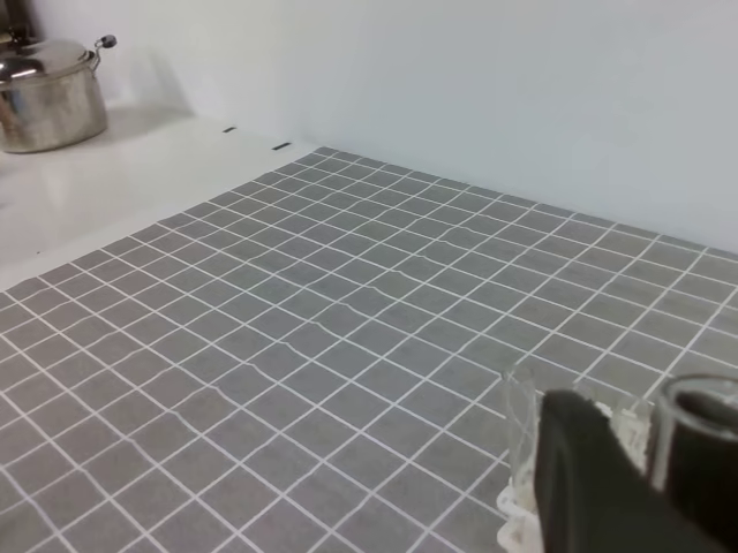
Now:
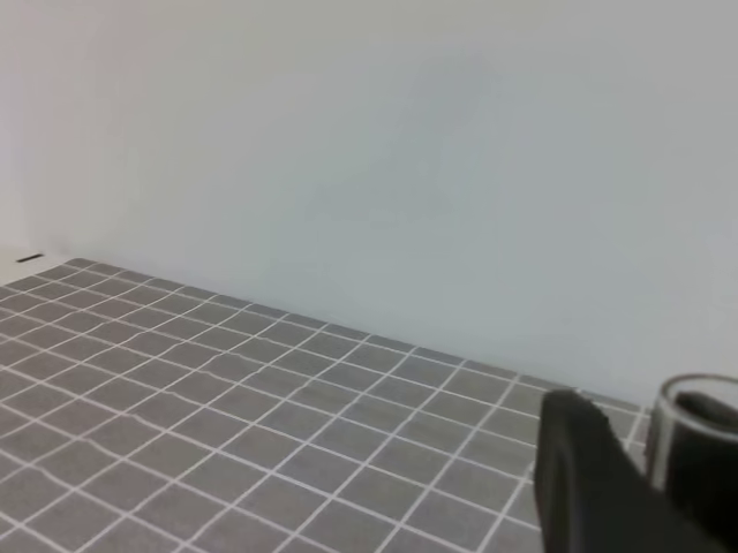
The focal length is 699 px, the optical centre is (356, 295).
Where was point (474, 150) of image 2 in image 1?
[681, 56]
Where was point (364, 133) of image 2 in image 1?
[582, 40]
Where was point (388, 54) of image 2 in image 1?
out of view
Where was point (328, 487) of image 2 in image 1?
[549, 326]
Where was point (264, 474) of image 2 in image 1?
[500, 315]
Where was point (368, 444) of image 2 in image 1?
[578, 297]
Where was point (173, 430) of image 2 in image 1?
[428, 282]
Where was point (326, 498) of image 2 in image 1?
[549, 332]
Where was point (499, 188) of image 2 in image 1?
[702, 89]
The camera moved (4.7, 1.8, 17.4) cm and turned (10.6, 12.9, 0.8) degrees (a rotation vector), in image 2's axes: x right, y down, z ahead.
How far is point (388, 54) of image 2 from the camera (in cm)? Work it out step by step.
Same point in image 1: out of view, so can't triangulate
Estimated depth ≈ 54.7 cm
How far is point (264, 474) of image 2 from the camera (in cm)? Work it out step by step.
Same point in image 1: (500, 315)
Lens distortion: small
Without the rotation = (500, 315) rotated by (-10.6, -12.9, -0.8) degrees = (343, 444)
Parallax in x = 343 - 264 = 79 px
Pixels from centre = 343 - 356 = -13 px
Depth = (focal length * move right - pixels from centre * move ahead) / parallax = (699 * 4.7 - (-13) * 17.4) / 79 = (3285.3 - (-226.2)) / 79 = 3511.5 / 79 = 44.4 cm
